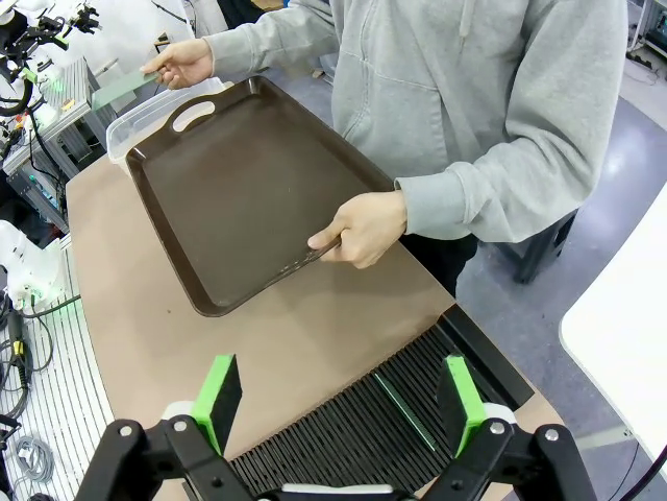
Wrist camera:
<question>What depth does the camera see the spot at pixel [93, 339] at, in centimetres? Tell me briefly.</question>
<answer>Roughly 62.5 centimeters from the viewpoint.</answer>
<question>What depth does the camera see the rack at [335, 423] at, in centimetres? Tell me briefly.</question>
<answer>Roughly 48.7 centimeters from the viewpoint.</answer>
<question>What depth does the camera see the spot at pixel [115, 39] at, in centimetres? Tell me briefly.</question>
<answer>Roughly 233.0 centimeters from the viewpoint.</answer>
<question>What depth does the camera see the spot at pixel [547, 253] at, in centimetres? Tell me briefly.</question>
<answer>Roughly 135.4 centimeters from the viewpoint.</answer>
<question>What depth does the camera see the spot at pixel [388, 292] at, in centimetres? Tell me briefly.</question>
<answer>Roughly 60.1 centimeters from the viewpoint.</answer>
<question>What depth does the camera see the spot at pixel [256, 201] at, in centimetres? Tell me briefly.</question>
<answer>Roughly 51.1 centimeters from the viewpoint.</answer>
